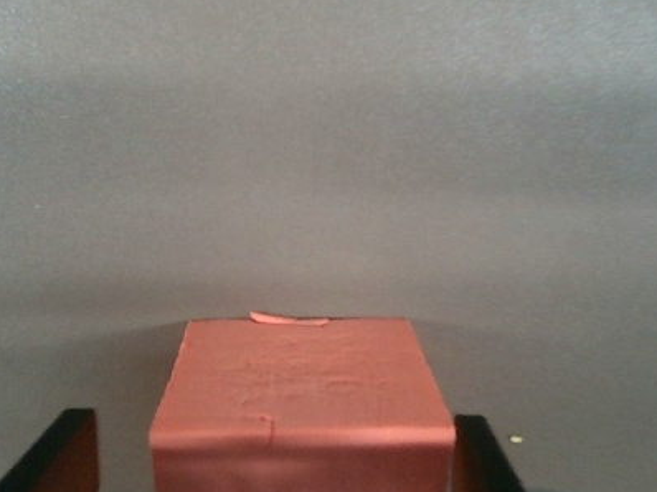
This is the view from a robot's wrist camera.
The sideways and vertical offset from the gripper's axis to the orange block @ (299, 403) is 0 in to the right and 1 in up.
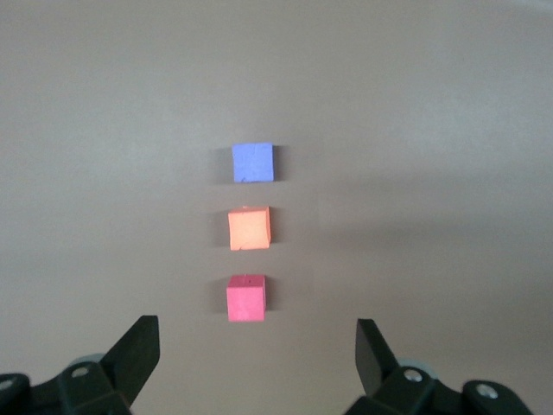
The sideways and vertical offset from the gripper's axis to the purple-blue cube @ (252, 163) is 1 in to the left and 4 in up.
